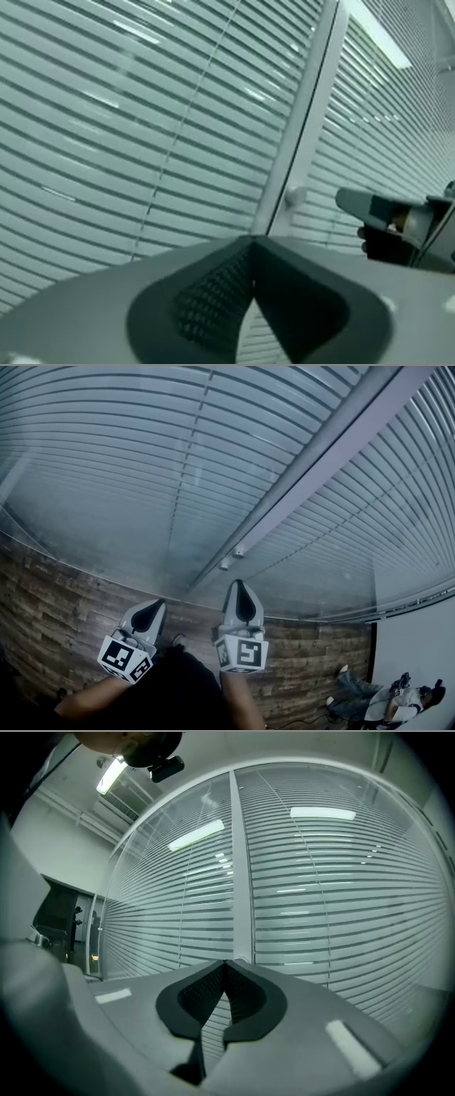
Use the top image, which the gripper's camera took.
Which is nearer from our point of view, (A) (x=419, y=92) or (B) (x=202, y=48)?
(B) (x=202, y=48)

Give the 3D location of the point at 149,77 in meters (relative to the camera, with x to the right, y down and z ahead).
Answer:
(-0.099, -0.124, 0.241)

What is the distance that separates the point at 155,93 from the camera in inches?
9.75

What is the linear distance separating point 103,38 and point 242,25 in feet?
0.635

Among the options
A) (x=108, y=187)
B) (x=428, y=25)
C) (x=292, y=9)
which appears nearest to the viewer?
(x=108, y=187)

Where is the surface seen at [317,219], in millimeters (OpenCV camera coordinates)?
(166, 75, 392)

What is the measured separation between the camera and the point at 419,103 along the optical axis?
48.9 cm

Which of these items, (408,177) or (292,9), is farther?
(408,177)

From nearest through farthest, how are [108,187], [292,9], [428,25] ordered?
[108,187] → [292,9] → [428,25]

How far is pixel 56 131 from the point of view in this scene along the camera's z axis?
215mm

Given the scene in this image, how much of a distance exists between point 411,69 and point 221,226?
27.12 inches

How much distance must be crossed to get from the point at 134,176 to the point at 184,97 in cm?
11.6

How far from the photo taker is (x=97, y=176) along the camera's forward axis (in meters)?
0.241

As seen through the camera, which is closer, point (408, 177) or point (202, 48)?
point (202, 48)

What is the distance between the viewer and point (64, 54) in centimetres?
19.7

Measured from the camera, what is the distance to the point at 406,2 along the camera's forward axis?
0.416 meters

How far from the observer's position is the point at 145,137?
255mm

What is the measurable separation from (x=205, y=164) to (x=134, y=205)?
10.1 cm

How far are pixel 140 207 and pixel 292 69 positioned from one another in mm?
305

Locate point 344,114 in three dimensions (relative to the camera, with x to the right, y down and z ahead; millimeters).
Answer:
(232, -128, 376)

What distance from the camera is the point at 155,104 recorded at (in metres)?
0.251

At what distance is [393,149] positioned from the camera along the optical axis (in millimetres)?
458

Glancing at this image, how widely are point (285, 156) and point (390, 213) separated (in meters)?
0.179
